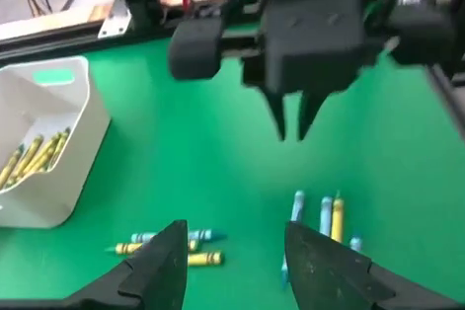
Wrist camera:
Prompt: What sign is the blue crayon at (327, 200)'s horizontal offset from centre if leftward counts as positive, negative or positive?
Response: negative

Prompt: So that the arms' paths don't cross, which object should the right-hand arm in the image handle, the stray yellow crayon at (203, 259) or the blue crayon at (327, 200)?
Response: the blue crayon

